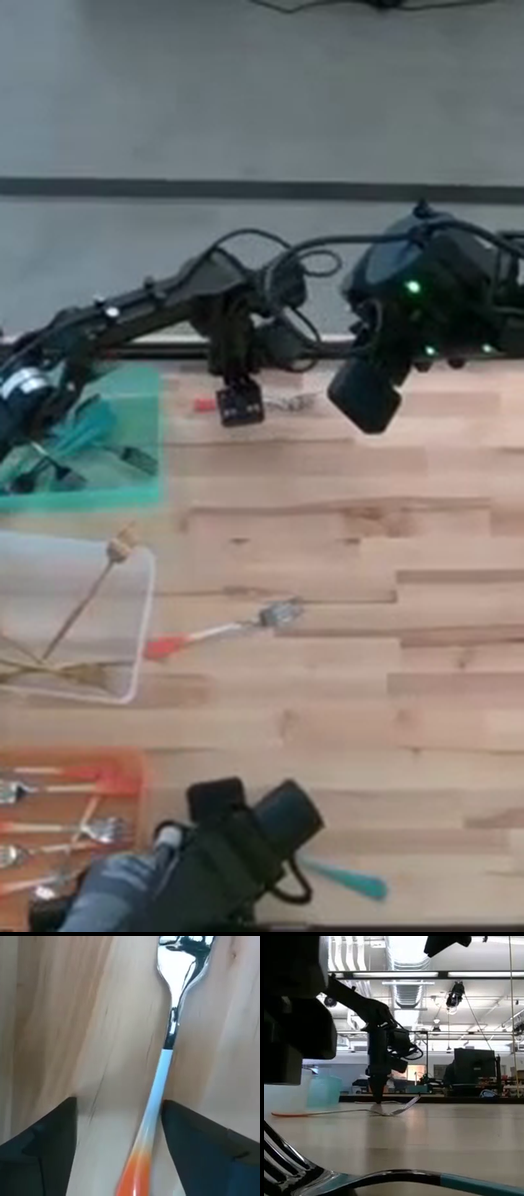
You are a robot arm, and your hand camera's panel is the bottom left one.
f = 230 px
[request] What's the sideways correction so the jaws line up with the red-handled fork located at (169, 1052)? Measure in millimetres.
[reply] Right 19 millimetres.
